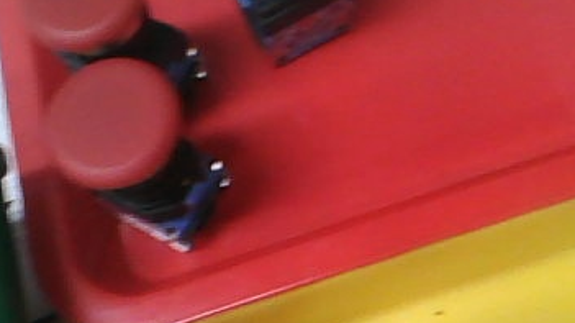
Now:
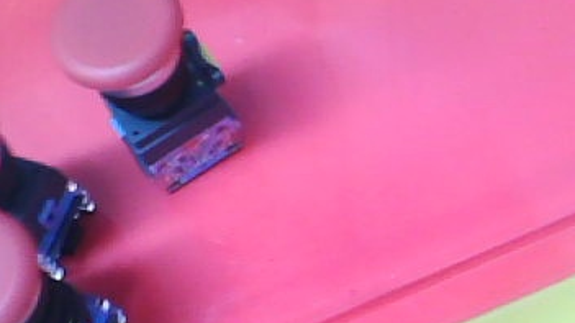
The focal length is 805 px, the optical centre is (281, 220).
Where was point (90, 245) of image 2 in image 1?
[200, 109]
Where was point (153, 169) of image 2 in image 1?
[269, 41]
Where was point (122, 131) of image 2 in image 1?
[247, 1]
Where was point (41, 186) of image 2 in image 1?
[168, 48]
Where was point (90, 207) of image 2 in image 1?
[202, 74]
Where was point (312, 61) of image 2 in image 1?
out of view
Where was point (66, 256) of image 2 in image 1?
hidden
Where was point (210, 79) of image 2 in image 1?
out of view
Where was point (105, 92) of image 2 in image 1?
out of view
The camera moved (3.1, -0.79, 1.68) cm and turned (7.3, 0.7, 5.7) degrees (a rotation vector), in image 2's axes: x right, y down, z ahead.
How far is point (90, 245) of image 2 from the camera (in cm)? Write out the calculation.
Match in image 1: (200, 109)
Lens distortion: small
Without the rotation = (200, 109) rotated by (-7.3, -0.7, -5.7) degrees = (185, 221)
Parallax in x = 185 − 90 = 95 px
Pixels from centre = 185 − 281 = -96 px
Depth = (focal length × move right − pixels from centre × move ahead) ÷ parallax = (805 × 3.1 − (-96) × 1.68) ÷ 95 = (2495.5 − (-161.28)) ÷ 95 = 2656.78 ÷ 95 = 28.0 cm
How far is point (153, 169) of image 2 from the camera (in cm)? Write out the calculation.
Match in image 1: (269, 41)
Lens distortion: small
Without the rotation = (269, 41) rotated by (-7.3, -0.7, -5.7) degrees = (247, 149)
Parallax in x = 247 − 153 = 94 px
Pixels from centre = 247 − 281 = -34 px
Depth = (focal length × move right − pixels from centre × move ahead) ÷ parallax = (805 × 3.1 − (-34) × 1.68) ÷ 94 = (2495.5 − (-57.12)) ÷ 94 = 2552.62 ÷ 94 = 27.2 cm
